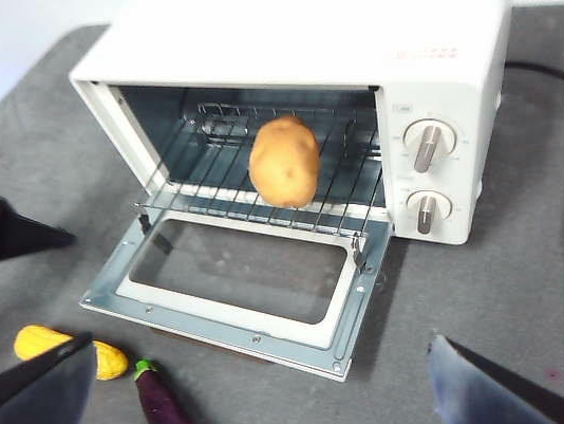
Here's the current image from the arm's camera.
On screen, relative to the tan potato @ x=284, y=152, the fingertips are lower.
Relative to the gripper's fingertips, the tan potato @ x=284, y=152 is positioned 0.018 m to the right, 0.005 m up and 0.295 m forward.
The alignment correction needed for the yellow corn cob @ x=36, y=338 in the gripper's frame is 0.234 m to the left and 0.190 m down.
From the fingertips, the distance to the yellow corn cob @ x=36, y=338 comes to 0.435 m.
